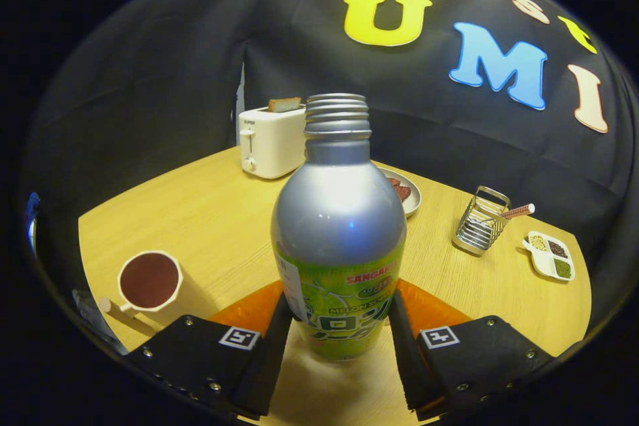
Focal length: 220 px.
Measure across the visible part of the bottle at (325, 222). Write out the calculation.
Real size ≈ 5.6 cm
Edge pixels: (273, 213), (405, 238)
Size in the image = √((405 − 273)² + (238 − 213)²) = 134 px
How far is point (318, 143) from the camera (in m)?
0.08
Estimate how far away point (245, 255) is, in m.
0.28
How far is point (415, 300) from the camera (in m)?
0.11
